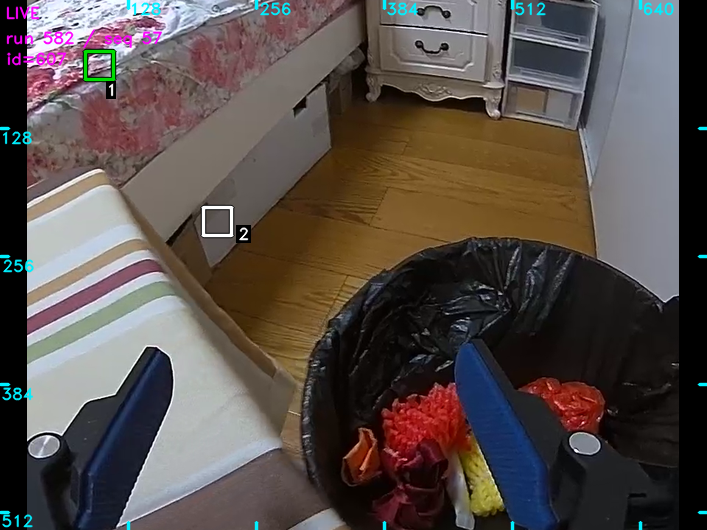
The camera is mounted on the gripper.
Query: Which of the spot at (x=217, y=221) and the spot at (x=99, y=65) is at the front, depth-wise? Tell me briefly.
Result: The spot at (x=99, y=65), it seems.
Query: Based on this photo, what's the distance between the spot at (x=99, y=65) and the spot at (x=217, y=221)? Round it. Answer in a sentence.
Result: It's about 53 centimeters.
